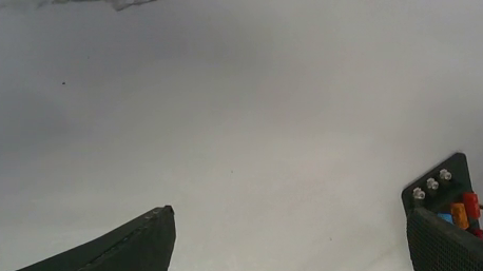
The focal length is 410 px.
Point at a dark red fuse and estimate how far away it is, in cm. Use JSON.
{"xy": [471, 202], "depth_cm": 29.0}
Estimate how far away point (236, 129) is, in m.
0.219
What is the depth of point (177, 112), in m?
0.201
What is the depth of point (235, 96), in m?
0.217
